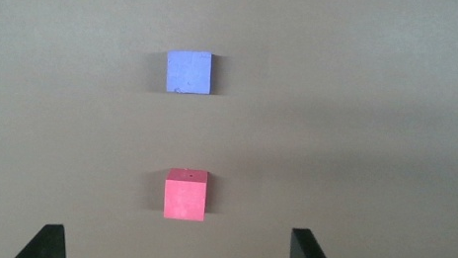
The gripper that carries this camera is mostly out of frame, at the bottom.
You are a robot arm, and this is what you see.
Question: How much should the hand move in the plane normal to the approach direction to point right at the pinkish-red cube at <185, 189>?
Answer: 16 mm to the left, 96 mm down.

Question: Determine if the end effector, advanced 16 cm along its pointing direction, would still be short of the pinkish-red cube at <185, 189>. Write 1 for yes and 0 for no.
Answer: 1

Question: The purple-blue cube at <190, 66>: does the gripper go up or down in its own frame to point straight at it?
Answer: Up.

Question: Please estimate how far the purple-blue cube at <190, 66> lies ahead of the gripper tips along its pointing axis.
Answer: 385 mm.

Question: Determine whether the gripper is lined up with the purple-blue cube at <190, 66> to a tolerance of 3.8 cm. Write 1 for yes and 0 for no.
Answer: 0

